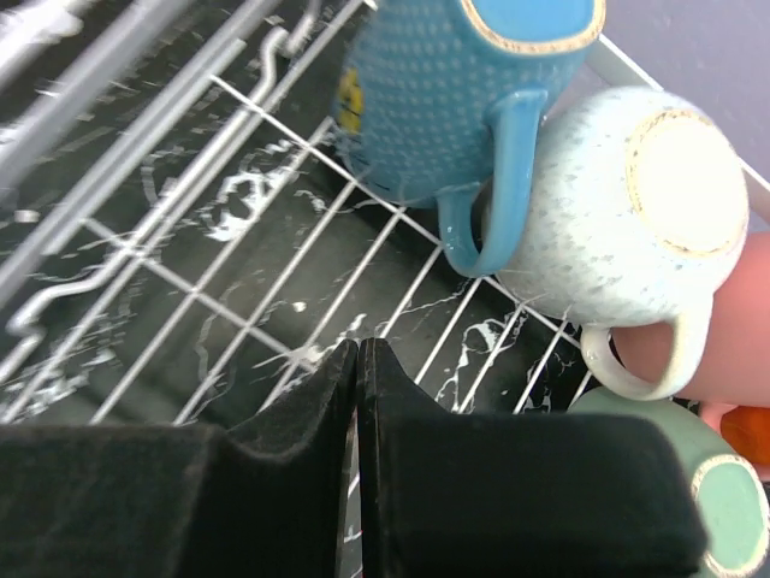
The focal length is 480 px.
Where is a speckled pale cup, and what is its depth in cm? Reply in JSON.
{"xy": [638, 219], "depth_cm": 15.9}
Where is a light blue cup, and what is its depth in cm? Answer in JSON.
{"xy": [450, 83], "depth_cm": 14.7}
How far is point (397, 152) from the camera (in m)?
0.18
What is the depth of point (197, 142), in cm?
24.9
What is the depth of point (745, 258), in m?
0.19
